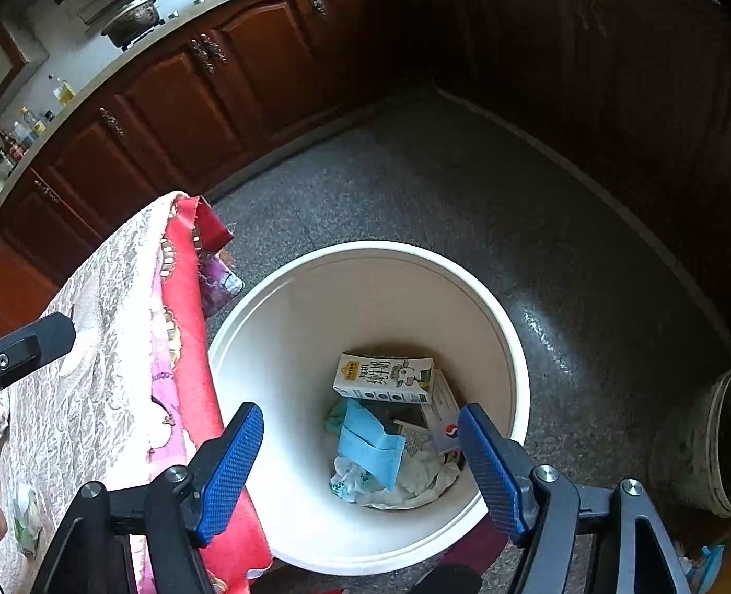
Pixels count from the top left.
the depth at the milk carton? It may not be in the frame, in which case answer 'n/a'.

0.38 meters

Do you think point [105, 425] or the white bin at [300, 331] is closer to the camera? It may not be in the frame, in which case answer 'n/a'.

point [105, 425]

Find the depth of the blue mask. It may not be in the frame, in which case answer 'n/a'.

0.34 meters

